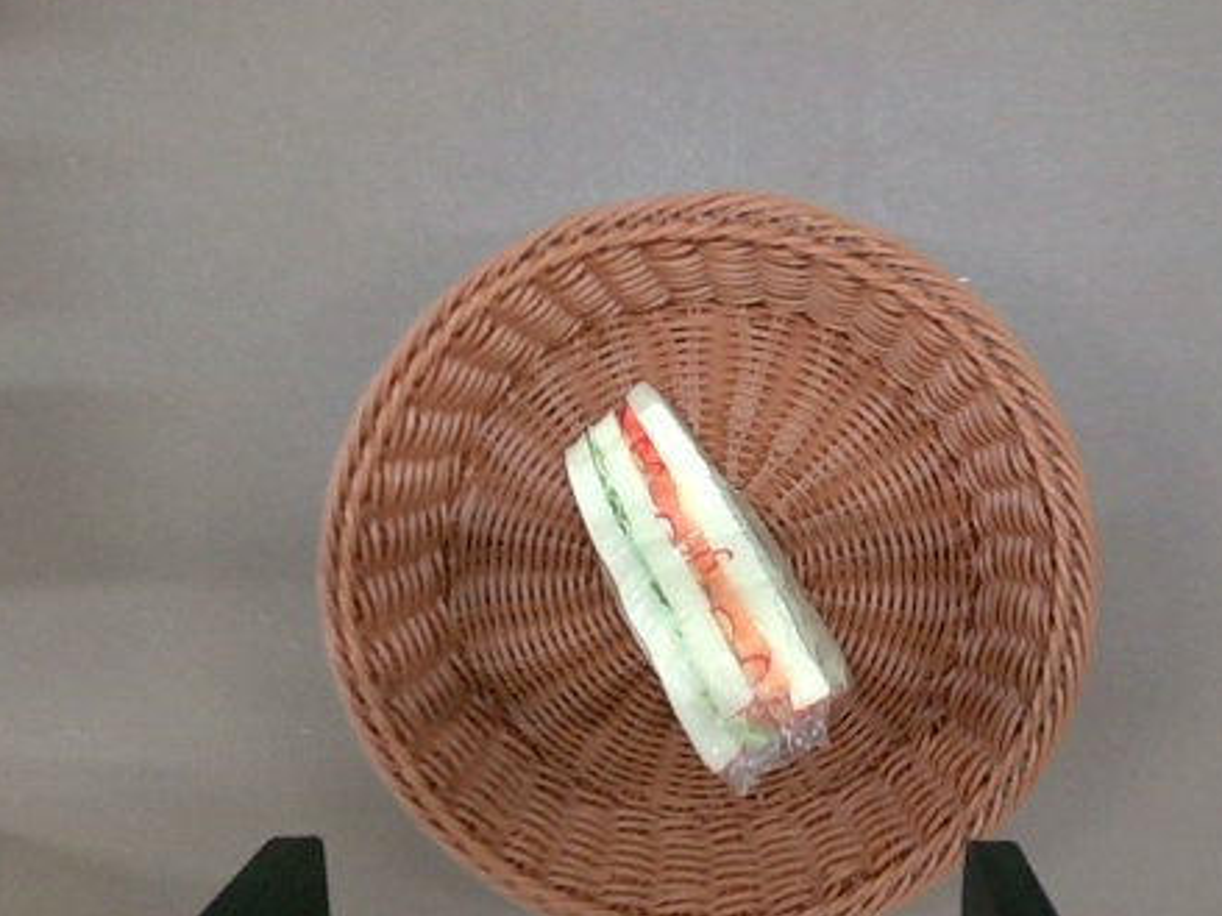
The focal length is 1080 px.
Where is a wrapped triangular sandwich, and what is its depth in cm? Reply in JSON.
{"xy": [697, 580], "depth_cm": 36.9}
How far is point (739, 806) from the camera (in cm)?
46.8
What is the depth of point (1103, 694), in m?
0.472
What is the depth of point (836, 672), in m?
0.360
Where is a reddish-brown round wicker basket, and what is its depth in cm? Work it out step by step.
Location: (435, 636)
Edge pixels: (321, 572), (1095, 572)
Size in pixels = 1095 − 321 = 774 px
Real size ≈ 29.3 cm
Depth = focal length × real size ÷ size in pixels = 1080 × 29.3 ÷ 774 = 40.9 cm
